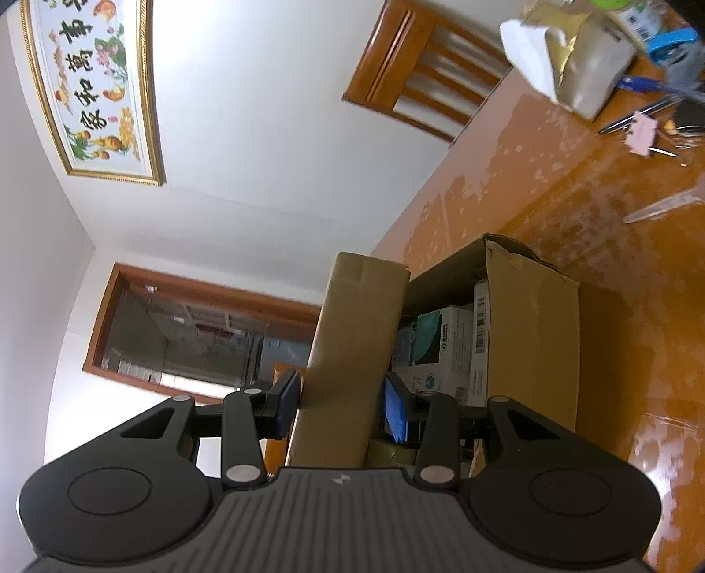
[request] How far is the spot at column 123, row 262 located from the spot at column 273, row 189?
A. 2.53 m
B. 0.47 m
C. 1.44 m
D. 0.83 m
[reply] C
[request] How far is the spot at column 165, row 79 located from the spot at column 166, row 169?
A. 0.50 m
B. 0.30 m
[reply] A
[request] How far is the spot at column 302, row 113 located from the spot at column 261, row 355?
A. 0.51 m
B. 1.57 m
C. 0.89 m
D. 2.75 m
[reply] D
